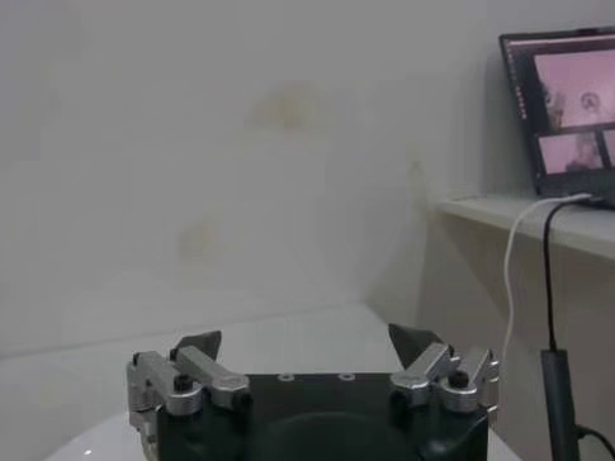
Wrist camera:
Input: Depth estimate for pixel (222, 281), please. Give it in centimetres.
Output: Approximately 64.7 centimetres
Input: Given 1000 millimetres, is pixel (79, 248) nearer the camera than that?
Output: Yes
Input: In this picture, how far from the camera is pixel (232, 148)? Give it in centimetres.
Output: Approximately 61.6 centimetres
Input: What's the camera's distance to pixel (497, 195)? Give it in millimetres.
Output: Approximately 691 millimetres
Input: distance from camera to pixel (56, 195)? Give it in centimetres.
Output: Approximately 56.8 centimetres
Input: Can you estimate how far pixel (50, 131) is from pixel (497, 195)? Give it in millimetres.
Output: Approximately 678 millimetres
